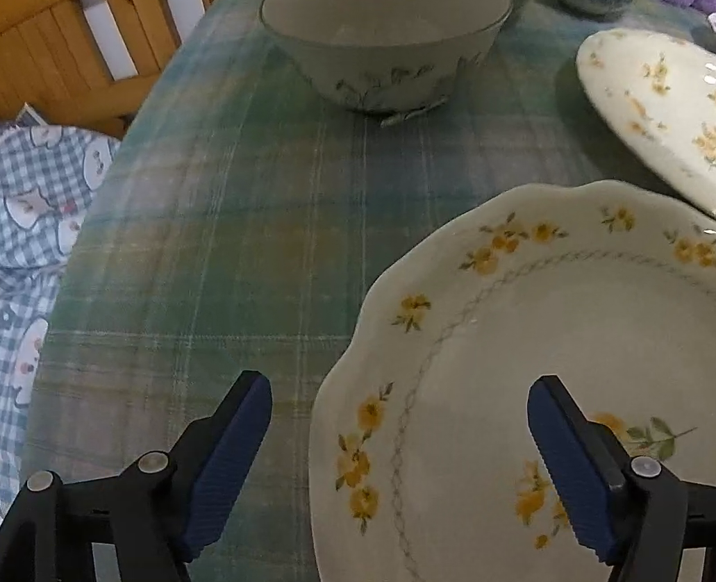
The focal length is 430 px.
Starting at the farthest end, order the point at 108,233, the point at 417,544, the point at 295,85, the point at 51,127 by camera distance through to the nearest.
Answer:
the point at 51,127, the point at 295,85, the point at 108,233, the point at 417,544

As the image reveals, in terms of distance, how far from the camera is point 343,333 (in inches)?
6.67

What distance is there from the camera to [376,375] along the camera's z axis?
130mm

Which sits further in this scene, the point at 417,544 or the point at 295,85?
the point at 295,85

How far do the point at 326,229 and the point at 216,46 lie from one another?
0.219 m

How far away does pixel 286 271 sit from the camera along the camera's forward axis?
0.607ft

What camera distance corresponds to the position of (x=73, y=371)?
168 mm

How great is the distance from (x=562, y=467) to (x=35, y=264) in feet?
2.001

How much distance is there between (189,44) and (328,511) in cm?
35.8

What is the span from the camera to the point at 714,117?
8.10 inches

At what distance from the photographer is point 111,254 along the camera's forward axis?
198 millimetres

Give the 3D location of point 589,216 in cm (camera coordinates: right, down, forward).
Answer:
(9.2, -2.9, 15.1)

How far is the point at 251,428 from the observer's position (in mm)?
101

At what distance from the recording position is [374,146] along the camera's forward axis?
0.711 ft

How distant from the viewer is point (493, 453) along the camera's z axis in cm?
13.2

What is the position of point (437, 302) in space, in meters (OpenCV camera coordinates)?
(0.027, 0.004, 0.144)

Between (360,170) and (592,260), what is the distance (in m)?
0.119

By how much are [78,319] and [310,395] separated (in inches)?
4.97

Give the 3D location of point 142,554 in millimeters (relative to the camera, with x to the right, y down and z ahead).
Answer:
(-36, 43, 54)

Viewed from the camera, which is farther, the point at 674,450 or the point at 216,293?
the point at 216,293

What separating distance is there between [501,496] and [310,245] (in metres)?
0.130

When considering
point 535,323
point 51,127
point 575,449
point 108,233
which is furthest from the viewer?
point 51,127

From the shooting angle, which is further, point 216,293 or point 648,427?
point 216,293
